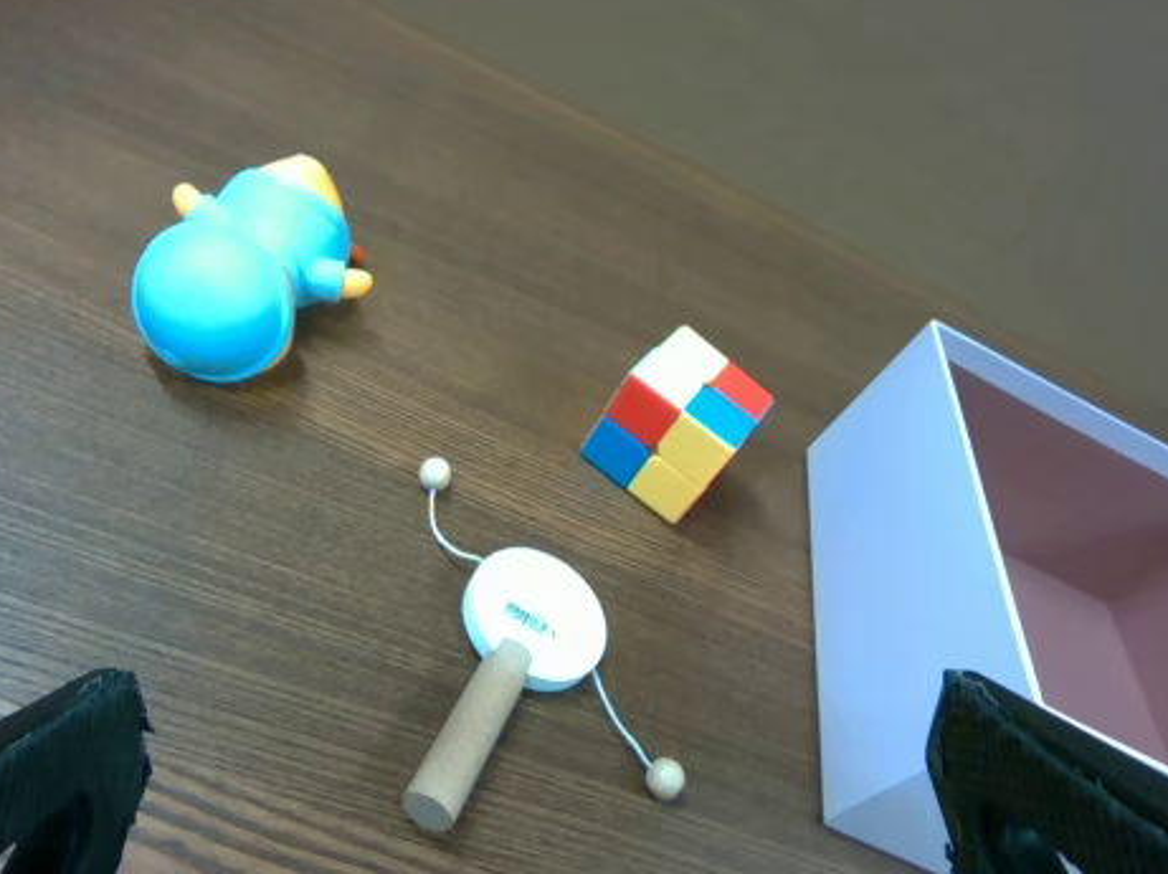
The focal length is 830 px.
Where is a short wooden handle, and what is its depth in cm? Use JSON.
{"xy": [447, 776], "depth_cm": 21.4}
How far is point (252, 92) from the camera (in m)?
0.43
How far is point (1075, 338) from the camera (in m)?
0.64
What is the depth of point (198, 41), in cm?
44.3
